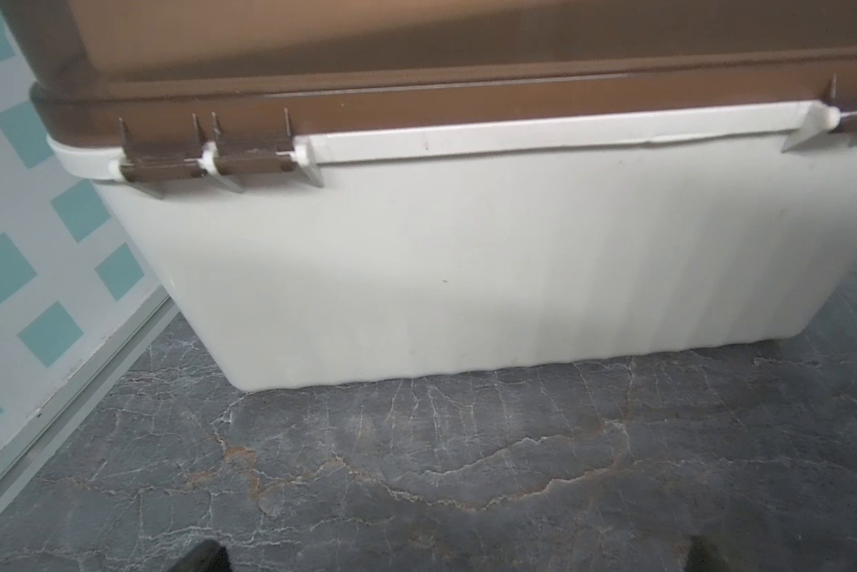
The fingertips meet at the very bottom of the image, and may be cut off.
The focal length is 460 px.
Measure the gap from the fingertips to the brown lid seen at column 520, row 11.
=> 129 millimeters.
